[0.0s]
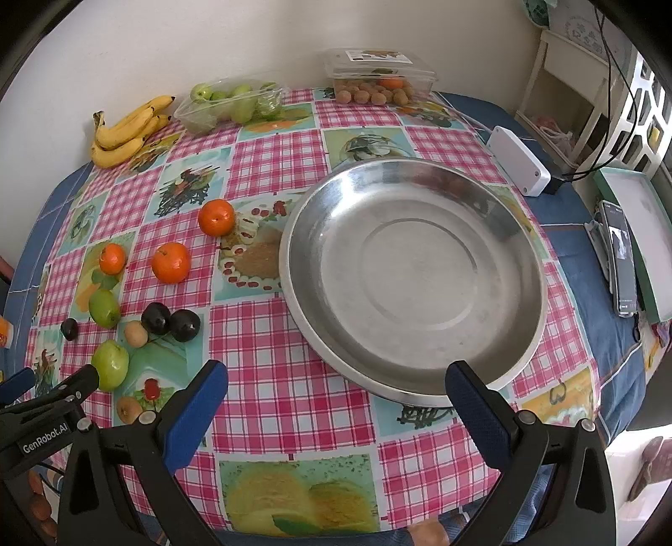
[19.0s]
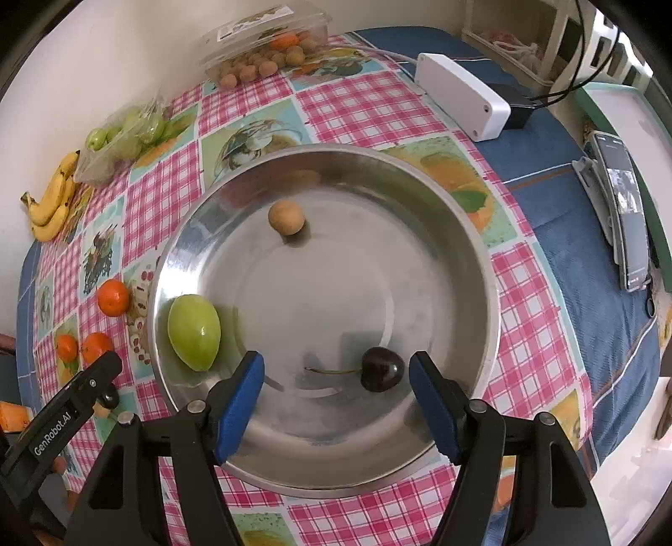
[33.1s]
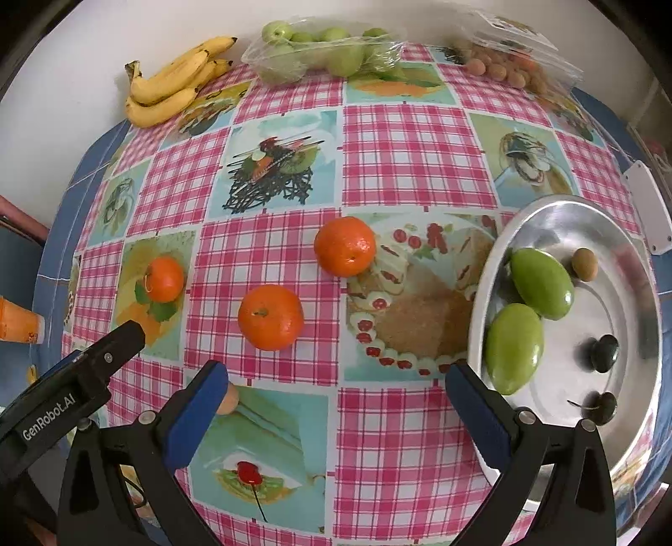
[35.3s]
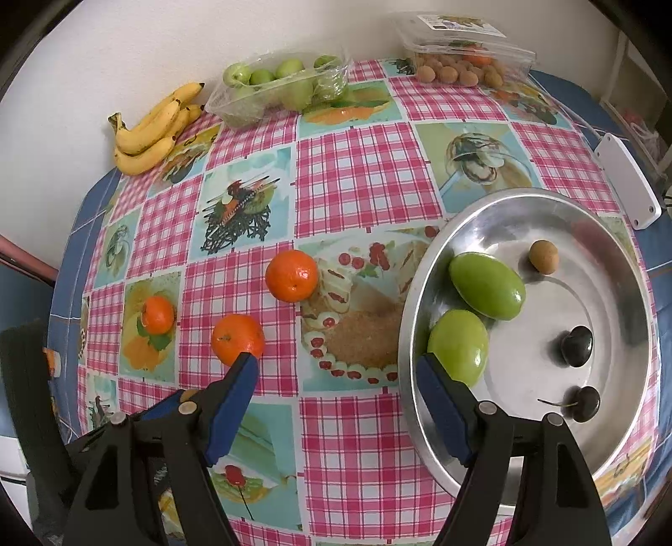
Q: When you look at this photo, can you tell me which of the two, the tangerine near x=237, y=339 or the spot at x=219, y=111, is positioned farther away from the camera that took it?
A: The spot at x=219, y=111, I'd say.
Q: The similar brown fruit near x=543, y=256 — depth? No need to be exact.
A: It's about 14 cm away.
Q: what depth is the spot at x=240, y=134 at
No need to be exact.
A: 28 cm from the camera.
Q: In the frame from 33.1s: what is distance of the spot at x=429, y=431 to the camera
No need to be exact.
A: 13 cm or so.
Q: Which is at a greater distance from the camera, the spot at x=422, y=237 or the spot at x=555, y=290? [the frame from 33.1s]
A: The spot at x=422, y=237, I'd say.
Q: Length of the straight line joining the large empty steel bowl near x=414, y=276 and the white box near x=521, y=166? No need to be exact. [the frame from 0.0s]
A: Straight line: 24 cm.
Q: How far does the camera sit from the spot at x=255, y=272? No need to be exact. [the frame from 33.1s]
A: About 18 cm from the camera.
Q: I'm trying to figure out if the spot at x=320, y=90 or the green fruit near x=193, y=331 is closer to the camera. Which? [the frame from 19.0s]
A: The green fruit near x=193, y=331, by the look of it.
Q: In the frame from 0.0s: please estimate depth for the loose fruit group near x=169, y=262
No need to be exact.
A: The camera is 19 cm from the loose fruit group near x=169, y=262.
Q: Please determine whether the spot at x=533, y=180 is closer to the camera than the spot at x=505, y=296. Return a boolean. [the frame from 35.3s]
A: false
